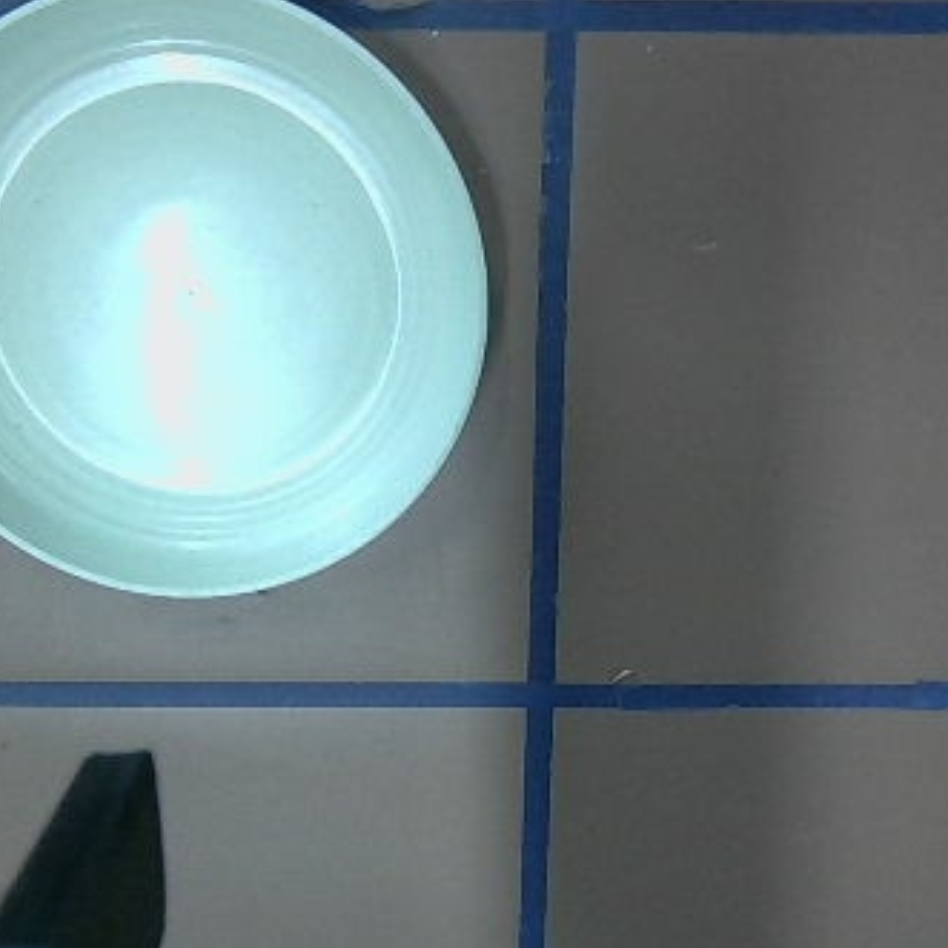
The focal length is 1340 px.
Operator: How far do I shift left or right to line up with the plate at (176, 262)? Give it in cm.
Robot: Looks like 11.3 centimetres to the left.
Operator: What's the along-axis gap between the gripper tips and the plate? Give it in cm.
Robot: Around 29.4 centimetres to go.
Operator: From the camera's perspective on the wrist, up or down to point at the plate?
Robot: Direction: up.
